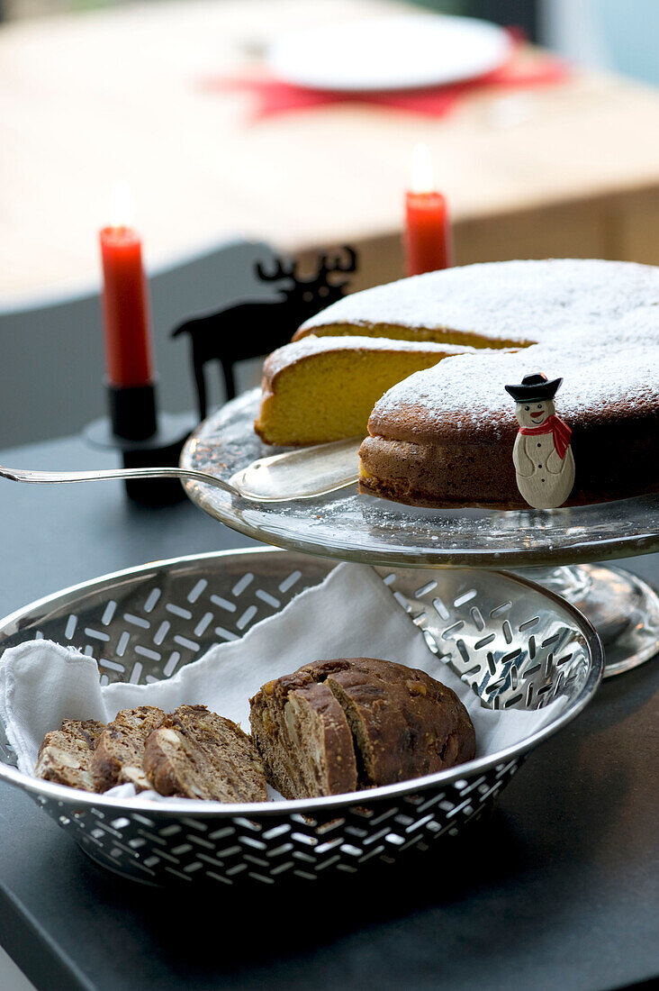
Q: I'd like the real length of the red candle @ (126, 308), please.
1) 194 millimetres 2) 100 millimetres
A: 2
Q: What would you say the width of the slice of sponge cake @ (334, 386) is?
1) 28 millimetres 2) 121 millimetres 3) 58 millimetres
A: 3
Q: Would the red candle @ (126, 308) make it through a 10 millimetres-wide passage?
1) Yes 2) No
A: 2
